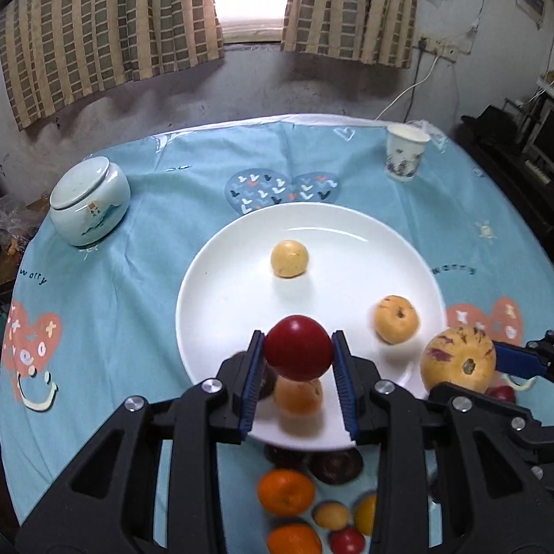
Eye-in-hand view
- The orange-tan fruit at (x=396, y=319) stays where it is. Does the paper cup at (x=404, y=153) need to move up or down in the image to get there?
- Down
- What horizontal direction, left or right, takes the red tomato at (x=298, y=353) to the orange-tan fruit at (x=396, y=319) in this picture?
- Right
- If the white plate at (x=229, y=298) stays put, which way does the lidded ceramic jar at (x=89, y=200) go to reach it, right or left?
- Right
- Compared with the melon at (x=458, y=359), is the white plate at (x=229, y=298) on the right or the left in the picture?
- Left
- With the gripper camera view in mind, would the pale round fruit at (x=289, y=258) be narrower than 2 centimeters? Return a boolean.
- False
